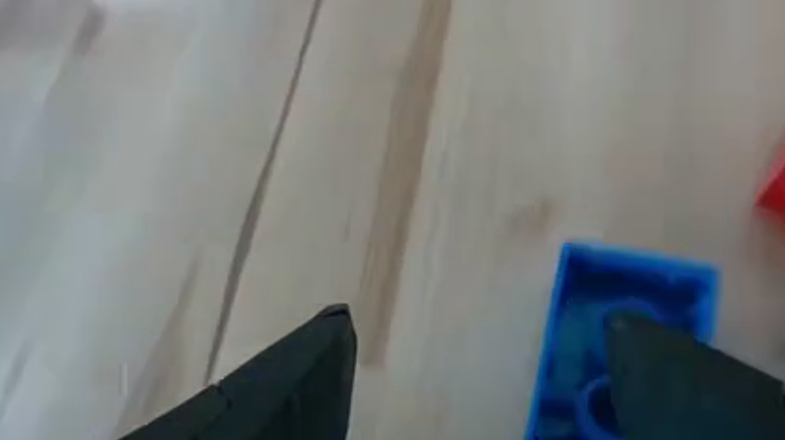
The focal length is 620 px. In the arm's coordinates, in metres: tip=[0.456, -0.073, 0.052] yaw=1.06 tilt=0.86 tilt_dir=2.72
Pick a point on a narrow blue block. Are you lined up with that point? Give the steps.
Narrow blue block: at (602, 429)
Going straight down, the gripper lands at: (487, 387)
Gap right in the image ≈ 0.021 m
Gap up in the image ≈ -0.013 m
Image right, in the arm's axes = (cos(yaw), sin(yaw)) = (cos(1.06), sin(1.06)) = (0.489, 0.872)
Image up, in the arm's axes = (-sin(yaw), cos(yaw)) = (-0.872, 0.489)
Move = gap right · image right + gap up · image up = 0.021 · (0.489, 0.872) + (-0.013) · (-0.872, 0.489) = (0.022, 0.012) m
Goal = tip + move = (0.456, -0.073) + (0.022, 0.012) = (0.478, -0.061) m
Distance to move = √(0.022² + 0.012²) = 0.025 m
Lined up (within 0.02 m)? 0.025 ≥ 0.02, so no
